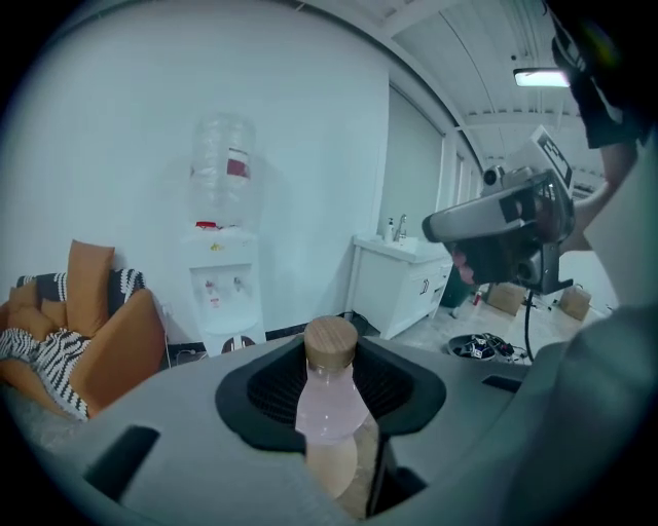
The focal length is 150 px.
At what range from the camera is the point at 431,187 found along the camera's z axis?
1927 mm

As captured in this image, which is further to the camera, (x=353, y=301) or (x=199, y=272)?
(x=353, y=301)

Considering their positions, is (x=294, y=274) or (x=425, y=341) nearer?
(x=294, y=274)

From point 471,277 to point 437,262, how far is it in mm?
1202

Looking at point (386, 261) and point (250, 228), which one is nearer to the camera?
point (250, 228)

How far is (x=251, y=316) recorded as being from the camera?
651mm

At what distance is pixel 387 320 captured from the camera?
1.024 meters

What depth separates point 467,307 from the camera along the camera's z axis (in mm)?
1822

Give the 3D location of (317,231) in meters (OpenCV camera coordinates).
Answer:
(-0.081, -0.201, 1.034)

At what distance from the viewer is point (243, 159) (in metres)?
0.504

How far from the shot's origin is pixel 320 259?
3.643 ft

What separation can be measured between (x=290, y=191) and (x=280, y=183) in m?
0.077

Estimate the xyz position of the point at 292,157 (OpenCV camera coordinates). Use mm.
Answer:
(-217, -615, 806)

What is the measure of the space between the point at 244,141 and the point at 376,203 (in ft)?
3.484

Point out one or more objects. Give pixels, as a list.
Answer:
- small container [331,406]

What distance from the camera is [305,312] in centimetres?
118.2

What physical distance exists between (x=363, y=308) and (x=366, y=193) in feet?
3.071

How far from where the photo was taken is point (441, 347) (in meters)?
1.133
